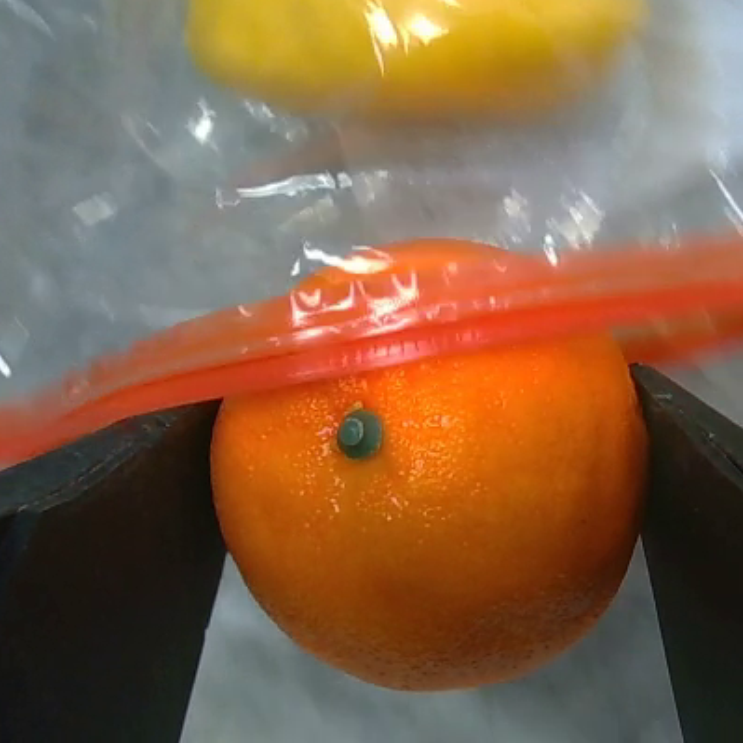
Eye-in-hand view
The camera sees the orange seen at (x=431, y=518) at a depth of 4 in.
